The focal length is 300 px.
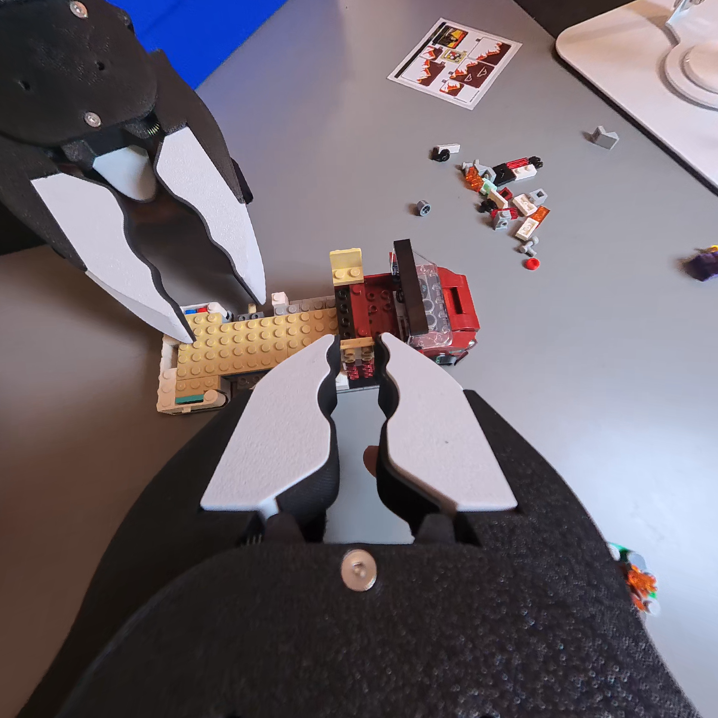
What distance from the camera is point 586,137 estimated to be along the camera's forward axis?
0.235 metres

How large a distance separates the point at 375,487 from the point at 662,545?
14.5cm

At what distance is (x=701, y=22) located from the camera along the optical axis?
255 millimetres

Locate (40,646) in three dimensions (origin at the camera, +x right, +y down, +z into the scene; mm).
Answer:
(-160, 144, 151)

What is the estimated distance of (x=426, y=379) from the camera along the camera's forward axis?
0.326 ft

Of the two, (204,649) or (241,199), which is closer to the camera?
(204,649)

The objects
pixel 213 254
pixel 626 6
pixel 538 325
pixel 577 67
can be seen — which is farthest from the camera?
pixel 626 6

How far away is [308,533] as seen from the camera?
161mm

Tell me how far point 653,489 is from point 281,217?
0.935ft

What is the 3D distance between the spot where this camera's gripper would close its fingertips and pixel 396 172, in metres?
0.168

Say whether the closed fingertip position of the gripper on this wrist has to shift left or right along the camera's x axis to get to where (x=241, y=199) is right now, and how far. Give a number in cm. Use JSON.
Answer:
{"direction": "left", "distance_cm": 6.4}

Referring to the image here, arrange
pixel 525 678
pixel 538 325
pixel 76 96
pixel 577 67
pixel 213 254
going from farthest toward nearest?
pixel 577 67 → pixel 213 254 → pixel 538 325 → pixel 76 96 → pixel 525 678

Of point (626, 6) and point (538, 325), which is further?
point (626, 6)

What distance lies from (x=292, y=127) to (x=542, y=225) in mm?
218

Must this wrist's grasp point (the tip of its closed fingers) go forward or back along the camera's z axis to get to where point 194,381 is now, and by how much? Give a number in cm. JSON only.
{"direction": "forward", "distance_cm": 2.7}

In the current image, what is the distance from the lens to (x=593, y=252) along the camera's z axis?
0.204 metres

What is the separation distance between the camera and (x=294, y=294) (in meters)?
0.207

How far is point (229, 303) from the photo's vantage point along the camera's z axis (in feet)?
0.681

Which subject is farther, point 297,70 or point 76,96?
point 297,70

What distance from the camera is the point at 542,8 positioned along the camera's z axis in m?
0.288

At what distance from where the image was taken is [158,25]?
0.232 meters

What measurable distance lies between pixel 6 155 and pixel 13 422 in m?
0.156

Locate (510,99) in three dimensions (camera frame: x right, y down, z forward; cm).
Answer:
(12.7, -21.8, 25.3)

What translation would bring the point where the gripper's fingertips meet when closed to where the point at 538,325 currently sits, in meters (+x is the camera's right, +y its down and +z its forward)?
(0.114, -0.013, 0.046)

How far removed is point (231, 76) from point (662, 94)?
0.367m

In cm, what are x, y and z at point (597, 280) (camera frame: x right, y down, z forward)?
(15.6, -5.1, 19.7)

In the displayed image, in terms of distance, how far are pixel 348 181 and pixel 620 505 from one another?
270mm
